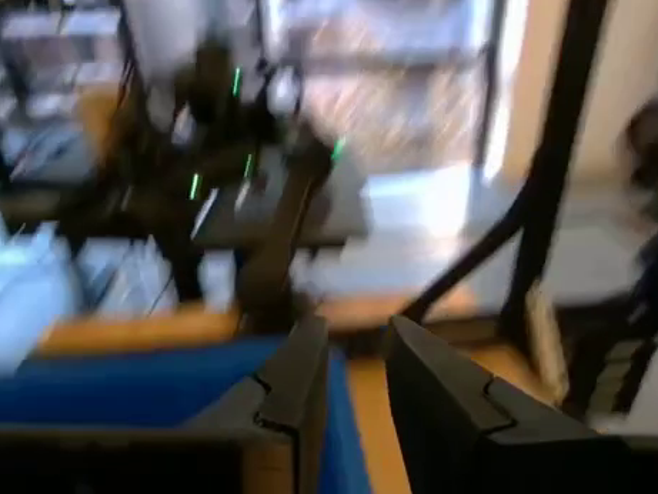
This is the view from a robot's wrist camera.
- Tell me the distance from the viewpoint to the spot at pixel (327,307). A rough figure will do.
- 29 inches
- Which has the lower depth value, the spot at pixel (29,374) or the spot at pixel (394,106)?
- the spot at pixel (29,374)
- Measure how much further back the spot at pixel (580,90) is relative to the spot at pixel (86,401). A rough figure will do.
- 5 inches
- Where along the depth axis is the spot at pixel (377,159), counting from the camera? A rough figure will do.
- 124 inches
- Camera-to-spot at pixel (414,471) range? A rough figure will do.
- 3 inches
